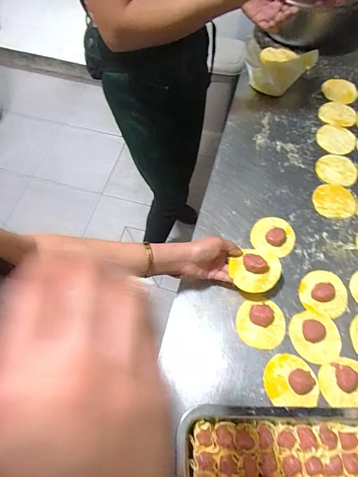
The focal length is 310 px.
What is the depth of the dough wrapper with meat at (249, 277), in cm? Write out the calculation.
Edge pixels: (227, 271), (281, 271)
Actual size: about 8.9 cm
Size in the image = 281 - 227 = 54 px
Distance from the camera = focal length * actual size / size in the image = 310 * 8.9 / 54 = 51.1 cm
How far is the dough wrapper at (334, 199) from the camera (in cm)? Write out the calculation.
Edge pixels: (311, 201), (356, 201)
Actual size: about 9.1 cm
Size in the image = 356 - 311 = 45 px
Distance from the camera = focal length * actual size / size in the image = 310 * 9.1 / 45 = 62.7 cm
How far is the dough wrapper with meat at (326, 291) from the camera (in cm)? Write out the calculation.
Edge pixels: (298, 294), (347, 294)
Actual size: about 8.8 cm
Size in the image = 347 - 298 = 49 px
Distance from the camera = focal length * actual size / size in the image = 310 * 8.8 / 49 = 55.7 cm
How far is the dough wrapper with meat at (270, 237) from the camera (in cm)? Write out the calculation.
Edge pixels: (249, 238), (295, 238)
Actual size: about 8.9 cm
Size in the image = 295 - 249 = 46 px
Distance from the camera = focal length * actual size / size in the image = 310 * 8.9 / 46 = 60.0 cm
